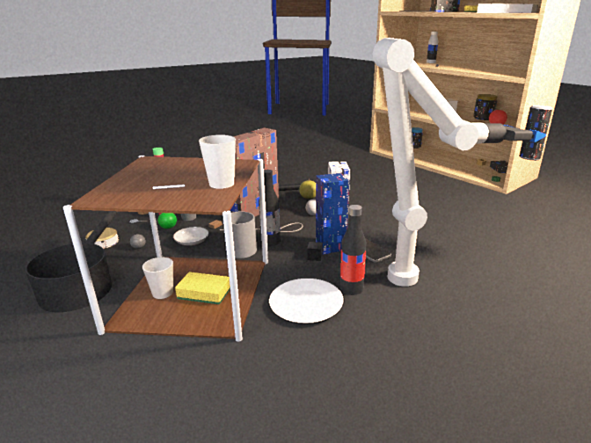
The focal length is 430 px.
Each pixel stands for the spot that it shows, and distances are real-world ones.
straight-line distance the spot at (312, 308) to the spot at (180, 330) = 0.302 m.
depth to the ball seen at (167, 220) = 1.412 m.
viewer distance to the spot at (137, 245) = 1.309 m.
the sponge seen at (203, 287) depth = 1.065 m.
